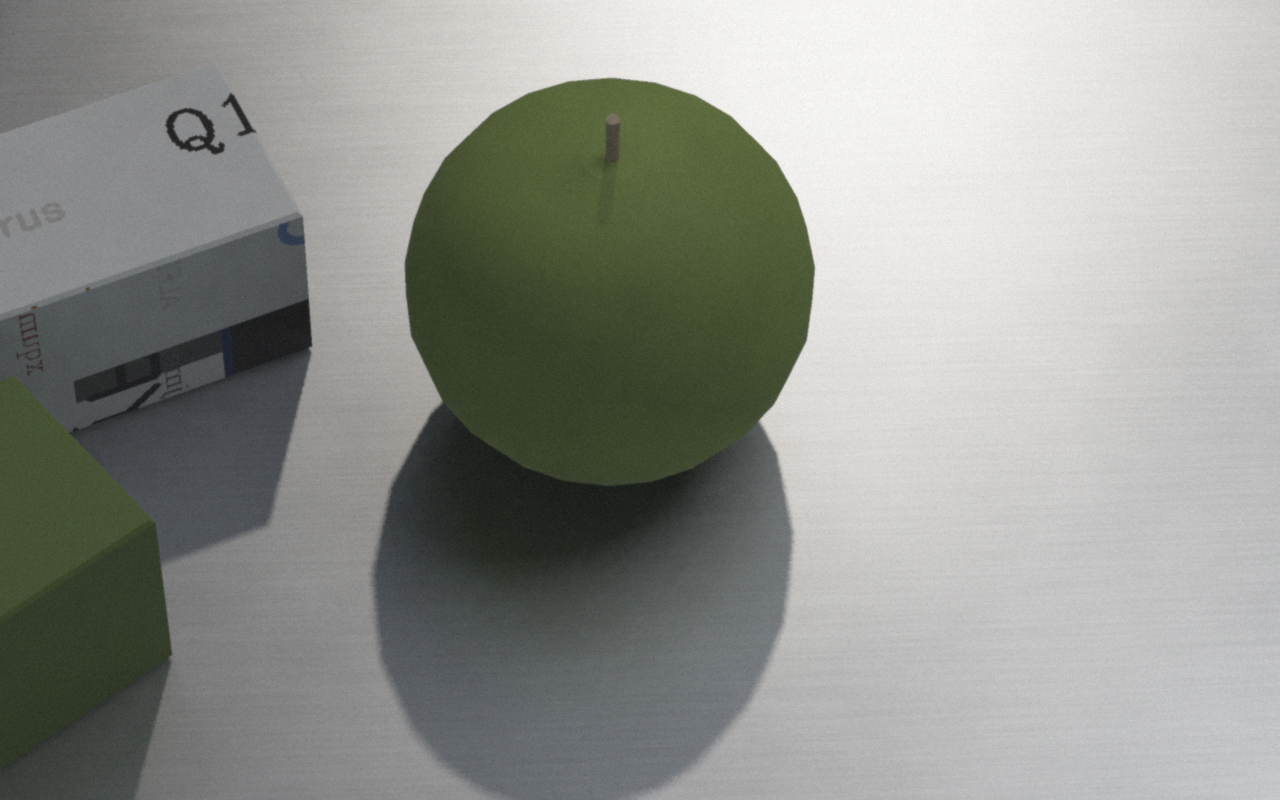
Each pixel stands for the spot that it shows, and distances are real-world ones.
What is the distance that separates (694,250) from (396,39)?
13.9 centimetres

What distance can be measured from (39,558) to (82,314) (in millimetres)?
62

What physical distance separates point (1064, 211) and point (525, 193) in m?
0.137

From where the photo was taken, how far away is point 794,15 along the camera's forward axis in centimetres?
85.5

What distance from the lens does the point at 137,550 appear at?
0.723m

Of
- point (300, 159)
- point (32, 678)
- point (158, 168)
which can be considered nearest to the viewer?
point (32, 678)

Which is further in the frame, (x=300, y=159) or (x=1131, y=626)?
(x=300, y=159)

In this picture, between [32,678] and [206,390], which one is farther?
[206,390]

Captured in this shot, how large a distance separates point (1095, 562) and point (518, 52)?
0.550 feet

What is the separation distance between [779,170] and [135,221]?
11.9 centimetres

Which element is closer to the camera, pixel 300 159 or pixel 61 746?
pixel 61 746

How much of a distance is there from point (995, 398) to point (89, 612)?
0.183 metres

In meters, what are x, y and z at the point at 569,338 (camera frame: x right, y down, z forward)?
(-0.012, -0.011, 0.730)

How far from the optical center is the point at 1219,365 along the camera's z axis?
80.1 centimetres

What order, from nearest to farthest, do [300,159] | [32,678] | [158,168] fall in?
[32,678] → [158,168] → [300,159]

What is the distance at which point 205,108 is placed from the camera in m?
0.782

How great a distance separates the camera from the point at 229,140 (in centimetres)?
77.7

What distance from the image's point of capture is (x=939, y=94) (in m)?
0.842

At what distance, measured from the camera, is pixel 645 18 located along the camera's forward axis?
2.800 feet

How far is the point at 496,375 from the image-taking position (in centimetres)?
73.9

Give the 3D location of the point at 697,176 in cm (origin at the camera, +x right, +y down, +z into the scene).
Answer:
(1.0, -4.0, 73.8)

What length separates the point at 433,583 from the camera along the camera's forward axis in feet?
2.513

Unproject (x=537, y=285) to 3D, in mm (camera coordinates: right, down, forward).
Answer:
(-18, -20, 730)
